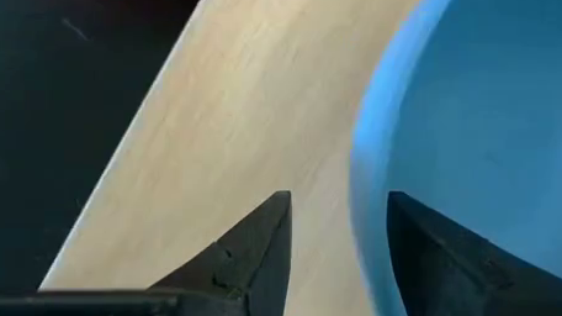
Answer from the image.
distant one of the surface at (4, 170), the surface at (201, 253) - the surface at (4, 170)
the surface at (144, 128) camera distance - 12.9 centimetres
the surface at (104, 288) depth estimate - 13.8 centimetres
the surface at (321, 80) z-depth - 13.7 centimetres
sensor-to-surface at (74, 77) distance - 25.9 centimetres
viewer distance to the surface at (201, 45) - 12.9 centimetres
